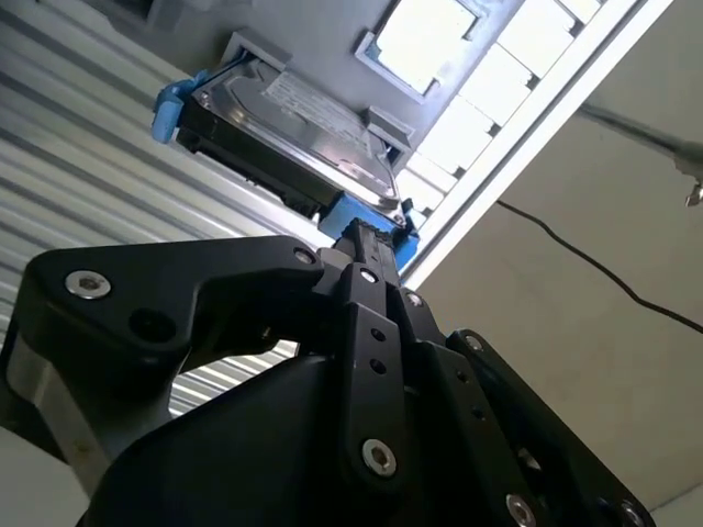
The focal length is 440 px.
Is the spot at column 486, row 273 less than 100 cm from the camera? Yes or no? no
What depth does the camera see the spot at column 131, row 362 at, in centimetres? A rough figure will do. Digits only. 6
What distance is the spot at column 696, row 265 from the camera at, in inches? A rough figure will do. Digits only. 53
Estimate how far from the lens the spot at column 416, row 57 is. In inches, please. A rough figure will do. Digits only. 11
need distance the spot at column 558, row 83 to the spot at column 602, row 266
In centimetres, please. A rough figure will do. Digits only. 124
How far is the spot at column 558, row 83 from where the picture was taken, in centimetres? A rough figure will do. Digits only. 30
